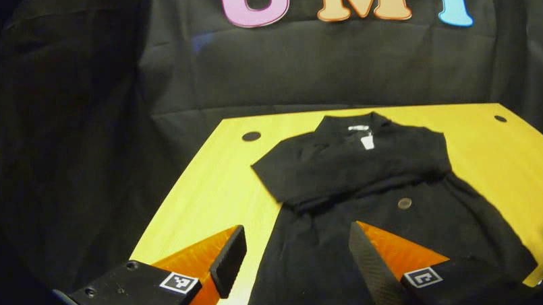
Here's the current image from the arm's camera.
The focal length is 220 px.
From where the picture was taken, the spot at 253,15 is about 59.6 cm away.
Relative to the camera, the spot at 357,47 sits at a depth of 58.8 cm.
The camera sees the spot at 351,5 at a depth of 49.3 cm.
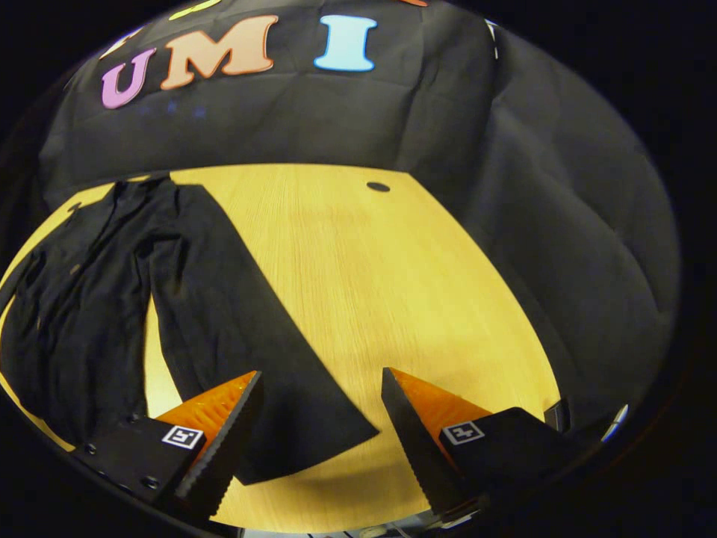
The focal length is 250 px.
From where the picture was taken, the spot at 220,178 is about 45.5 cm away.
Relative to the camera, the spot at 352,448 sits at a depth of 13.4 cm.
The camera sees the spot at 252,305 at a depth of 21.8 cm.
